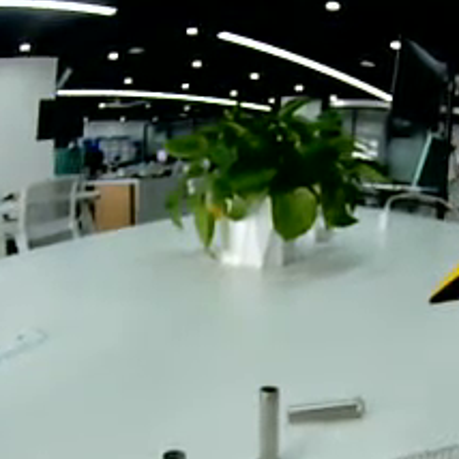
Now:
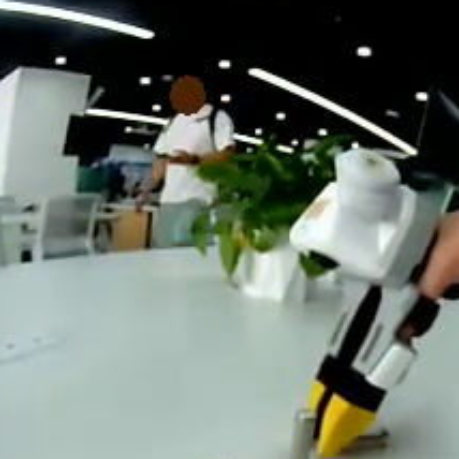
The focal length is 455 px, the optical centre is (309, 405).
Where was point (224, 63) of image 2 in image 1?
[191, 30]
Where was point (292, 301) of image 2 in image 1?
[271, 265]
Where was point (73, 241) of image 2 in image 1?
[57, 224]
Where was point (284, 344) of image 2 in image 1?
[262, 311]
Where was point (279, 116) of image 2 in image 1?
[253, 77]
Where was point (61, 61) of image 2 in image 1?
[25, 48]
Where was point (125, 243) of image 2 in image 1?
[109, 220]
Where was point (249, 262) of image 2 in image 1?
[225, 231]
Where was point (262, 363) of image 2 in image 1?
[239, 335]
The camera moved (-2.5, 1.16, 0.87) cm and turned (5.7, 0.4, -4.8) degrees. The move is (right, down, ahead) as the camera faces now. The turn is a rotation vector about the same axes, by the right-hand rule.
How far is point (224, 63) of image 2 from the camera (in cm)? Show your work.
Same point in image 1: (191, 30)
Lens distortion: too large to triangulate
Depth by eye ≈ 441.2 cm
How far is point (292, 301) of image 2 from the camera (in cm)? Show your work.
Same point in image 1: (271, 265)
Lens distortion: too large to triangulate
Depth by eye ≈ 78.2 cm
